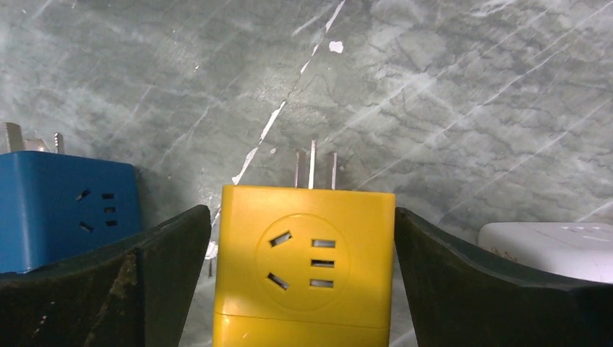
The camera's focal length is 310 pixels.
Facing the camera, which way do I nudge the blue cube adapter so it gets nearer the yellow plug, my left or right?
left
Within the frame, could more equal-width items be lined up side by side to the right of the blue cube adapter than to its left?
yes
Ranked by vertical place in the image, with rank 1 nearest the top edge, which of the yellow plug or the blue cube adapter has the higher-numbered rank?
the yellow plug
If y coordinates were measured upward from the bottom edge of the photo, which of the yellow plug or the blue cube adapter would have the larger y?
the blue cube adapter
